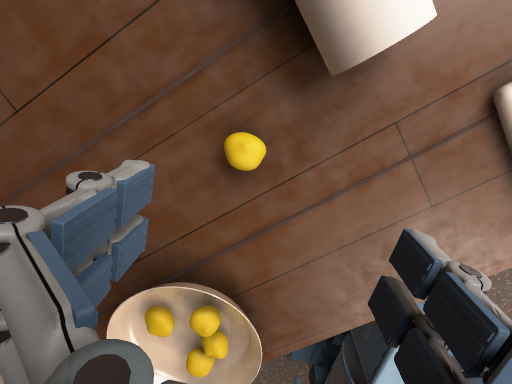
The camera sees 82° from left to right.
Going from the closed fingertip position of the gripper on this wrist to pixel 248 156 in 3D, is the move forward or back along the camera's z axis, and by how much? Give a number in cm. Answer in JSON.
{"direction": "forward", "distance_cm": 23.2}

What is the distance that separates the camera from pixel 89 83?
39.8 cm

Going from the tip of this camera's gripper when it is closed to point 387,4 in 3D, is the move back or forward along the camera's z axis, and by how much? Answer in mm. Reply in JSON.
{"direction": "forward", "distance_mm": 106}

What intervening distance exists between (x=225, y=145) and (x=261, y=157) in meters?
0.050

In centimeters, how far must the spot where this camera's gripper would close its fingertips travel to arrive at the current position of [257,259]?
34.5

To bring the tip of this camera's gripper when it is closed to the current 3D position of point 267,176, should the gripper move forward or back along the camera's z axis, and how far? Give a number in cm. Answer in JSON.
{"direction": "forward", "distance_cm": 28.2}

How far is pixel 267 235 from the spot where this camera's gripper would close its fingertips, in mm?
320

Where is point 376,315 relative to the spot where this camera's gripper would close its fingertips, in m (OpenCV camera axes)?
(0.053, 0.037, -0.002)

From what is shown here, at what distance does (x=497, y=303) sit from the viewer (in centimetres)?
140.4

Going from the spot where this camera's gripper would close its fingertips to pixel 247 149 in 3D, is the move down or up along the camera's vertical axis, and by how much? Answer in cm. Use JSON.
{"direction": "up", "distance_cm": 7.8}

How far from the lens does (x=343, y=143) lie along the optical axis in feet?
1.332

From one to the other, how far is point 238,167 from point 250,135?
1.76 inches

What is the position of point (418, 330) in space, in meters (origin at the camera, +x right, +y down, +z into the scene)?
(0.065, 0.055, 0.118)

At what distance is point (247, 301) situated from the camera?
0.512 meters

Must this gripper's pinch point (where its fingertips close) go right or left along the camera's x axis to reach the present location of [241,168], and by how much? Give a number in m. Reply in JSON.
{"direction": "left", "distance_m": 0.025}

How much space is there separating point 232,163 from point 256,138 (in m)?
0.046

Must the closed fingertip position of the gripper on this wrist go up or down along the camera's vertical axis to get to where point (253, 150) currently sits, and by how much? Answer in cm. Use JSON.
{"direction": "up", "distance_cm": 7.7}

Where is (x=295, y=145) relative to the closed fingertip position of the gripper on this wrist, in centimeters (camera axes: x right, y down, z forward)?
(4.9, -8.8, 26.4)

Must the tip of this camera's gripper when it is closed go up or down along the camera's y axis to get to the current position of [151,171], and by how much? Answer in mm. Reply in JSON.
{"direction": "up", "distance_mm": 33}

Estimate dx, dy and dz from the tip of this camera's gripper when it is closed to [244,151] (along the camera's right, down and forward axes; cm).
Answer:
(-2.1, -7.5, 23.0)
